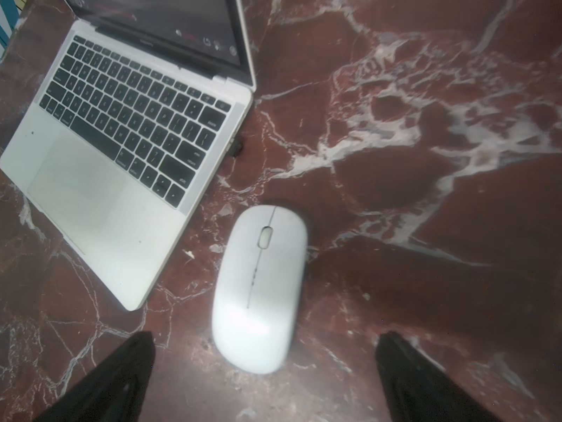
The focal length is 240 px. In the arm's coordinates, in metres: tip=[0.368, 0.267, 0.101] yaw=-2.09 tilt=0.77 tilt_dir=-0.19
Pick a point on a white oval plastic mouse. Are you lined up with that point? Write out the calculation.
White oval plastic mouse: at (261, 289)
Spot straight below the gripper: (294, 316)
Gap right in the image ≈ -0.021 m
Gap up in the image ≈ 0.016 m
Image right, in the arm's axes = (cos(yaw), sin(yaw)) = (cos(-2.09), sin(-2.09)) = (-0.496, -0.868)
Image up, in the arm's axes = (-sin(yaw), cos(yaw)) = (0.868, -0.496)
Move = gap right · image right + gap up · image up = -0.021 · (-0.496, -0.868) + 0.016 · (0.868, -0.496) = (0.024, 0.010) m
New position = tip + move = (0.368, 0.267) + (0.024, 0.010) = (0.392, 0.277) m
Distance to move = √(0.024² + 0.010²) = 0.026 m
Lined up (within 0.02 m)? 0.026 ≥ 0.02, so no
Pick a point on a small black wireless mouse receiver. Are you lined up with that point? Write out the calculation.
Small black wireless mouse receiver: at (236, 146)
Spot straight below the gripper: (294, 316)
Gap right in the image ≈ -0.047 m
Gap up in the image ≈ 0.124 m
Image right, in the arm's axes = (cos(yaw), sin(yaw)) = (cos(-2.09), sin(-2.09)) = (-0.496, -0.868)
Image up, in the arm's axes = (-sin(yaw), cos(yaw)) = (0.868, -0.496)
Move = gap right · image right + gap up · image up = -0.047 · (-0.496, -0.868) + 0.124 · (0.868, -0.496) = (0.131, -0.021) m
New position = tip + move = (0.368, 0.267) + (0.131, -0.021) = (0.499, 0.246) m
Distance to move = √(0.131² + (-0.021)²) = 0.133 m
Lined up (within 0.02 m)? 0.133 ≥ 0.02, so no
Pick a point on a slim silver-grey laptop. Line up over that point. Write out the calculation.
Slim silver-grey laptop: at (88, 190)
Spot straight below the gripper: (294, 316)
Gap right in the image ≈ -0.224 m
Gap up in the image ≈ 0.105 m
Image right, in the arm's axes = (cos(yaw), sin(yaw)) = (cos(-2.09), sin(-2.09)) = (-0.496, -0.868)
Image up, in the arm's axes = (-sin(yaw), cos(yaw)) = (0.868, -0.496)
Move = gap right · image right + gap up · image up = -0.224 · (-0.496, -0.868) + 0.105 · (0.868, -0.496) = (0.202, 0.142) m
New position = tip + move = (0.368, 0.267) + (0.202, 0.142) = (0.570, 0.409) m
Distance to move = √(0.202² + 0.142²) = 0.247 m
Lined up before the move (within 0.02 m)? 0.247 ≥ 0.02, so no
